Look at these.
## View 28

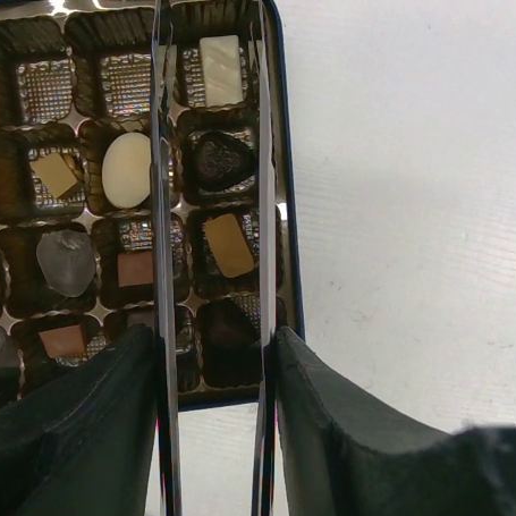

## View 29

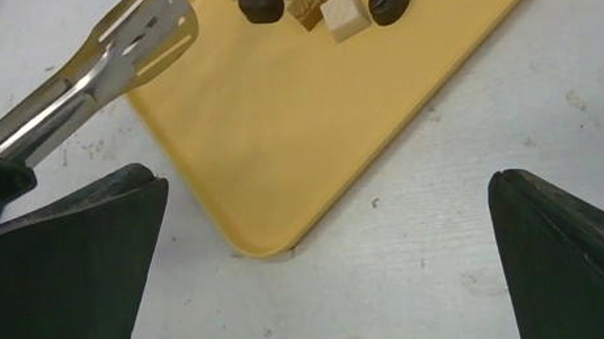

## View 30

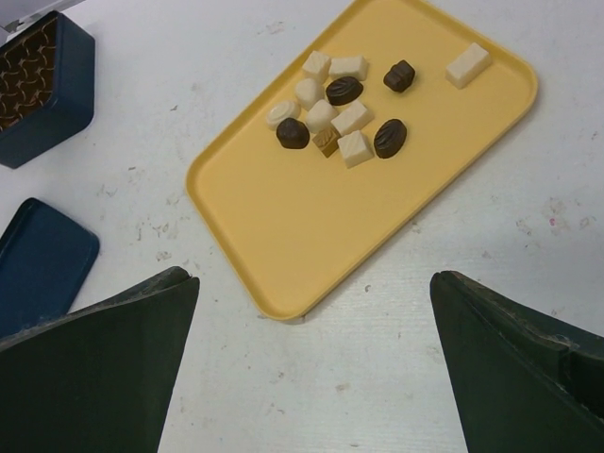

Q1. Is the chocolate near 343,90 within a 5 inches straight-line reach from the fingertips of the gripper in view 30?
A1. nope

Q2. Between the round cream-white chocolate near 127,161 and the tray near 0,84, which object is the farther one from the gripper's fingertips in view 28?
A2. the tray

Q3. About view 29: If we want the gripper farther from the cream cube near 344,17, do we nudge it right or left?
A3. left

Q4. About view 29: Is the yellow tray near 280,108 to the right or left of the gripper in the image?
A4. left

